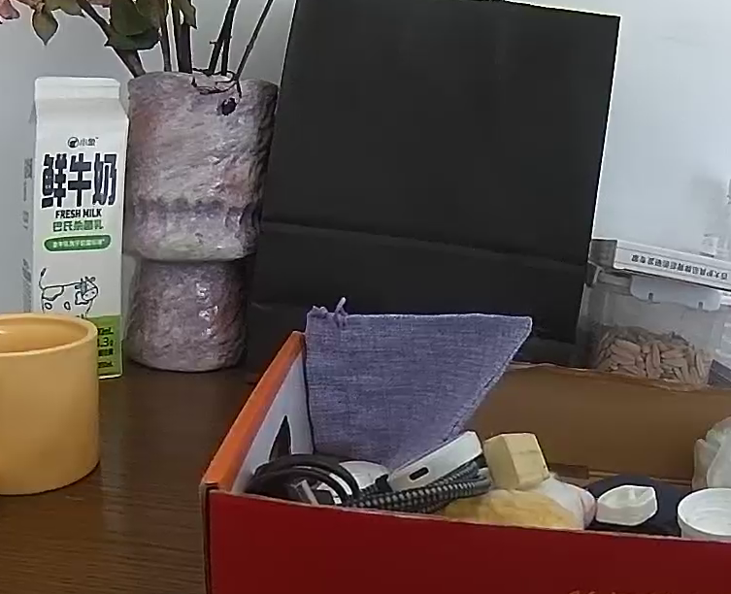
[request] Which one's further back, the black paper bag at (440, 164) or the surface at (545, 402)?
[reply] The black paper bag at (440, 164) is the more distant one.
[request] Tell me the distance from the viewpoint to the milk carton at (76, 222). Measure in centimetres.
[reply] Depth: 51.3 centimetres.
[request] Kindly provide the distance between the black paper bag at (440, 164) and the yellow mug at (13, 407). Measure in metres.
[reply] The distance is about 0.352 metres.
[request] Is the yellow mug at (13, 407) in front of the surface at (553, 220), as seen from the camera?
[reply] yes
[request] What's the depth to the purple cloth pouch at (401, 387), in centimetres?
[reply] The depth is 39.6 centimetres.
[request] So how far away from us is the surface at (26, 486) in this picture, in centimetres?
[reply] 34.0 centimetres.
